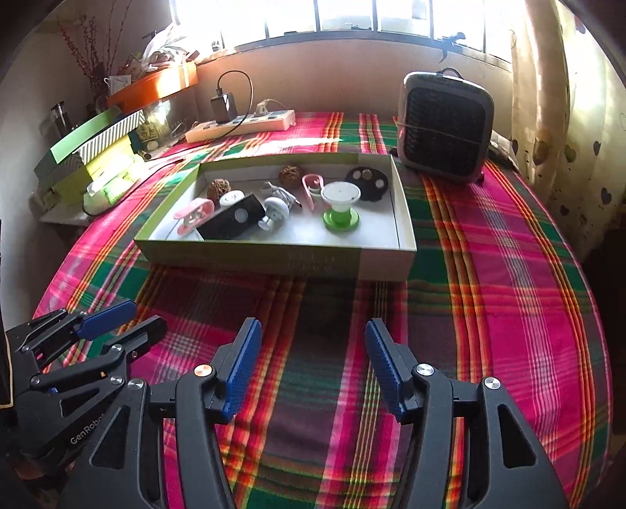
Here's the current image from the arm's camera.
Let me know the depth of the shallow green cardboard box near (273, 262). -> around 171 mm
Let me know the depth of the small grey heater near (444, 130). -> around 213 mm
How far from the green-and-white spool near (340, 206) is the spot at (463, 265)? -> around 119 mm
